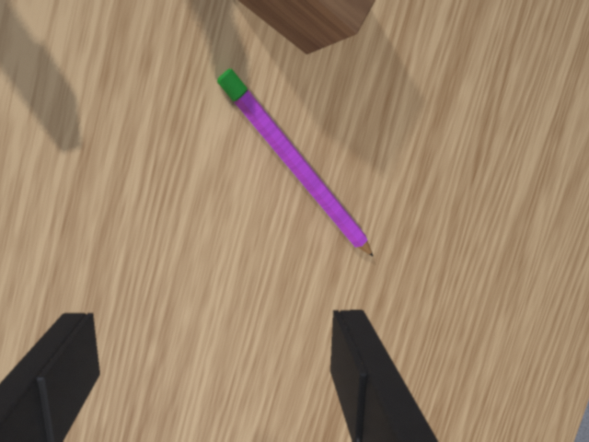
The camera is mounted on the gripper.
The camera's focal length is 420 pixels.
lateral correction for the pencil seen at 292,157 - Right.
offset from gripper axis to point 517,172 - Right: 188 millimeters, up: 23 millimeters.
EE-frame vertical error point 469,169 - Up: 27 millimeters.
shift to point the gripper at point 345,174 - Right: 64 millimeters, up: 28 millimeters.
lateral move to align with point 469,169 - Right: 149 millimeters.
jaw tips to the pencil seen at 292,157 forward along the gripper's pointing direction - 106 millimeters.
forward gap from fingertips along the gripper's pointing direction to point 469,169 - 155 millimeters.
